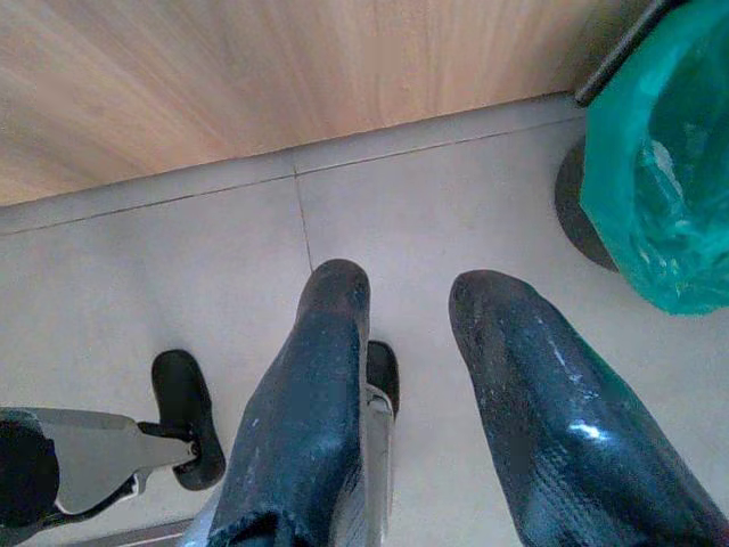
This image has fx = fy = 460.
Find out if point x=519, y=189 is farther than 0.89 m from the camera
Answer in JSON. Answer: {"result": false}
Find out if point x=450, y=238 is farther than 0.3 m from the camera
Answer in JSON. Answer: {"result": true}
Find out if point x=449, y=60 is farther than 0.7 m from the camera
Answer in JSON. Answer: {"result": false}
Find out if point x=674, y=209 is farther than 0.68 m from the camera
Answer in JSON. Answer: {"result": false}
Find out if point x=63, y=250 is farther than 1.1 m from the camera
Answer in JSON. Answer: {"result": false}
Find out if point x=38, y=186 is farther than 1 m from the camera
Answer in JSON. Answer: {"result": false}
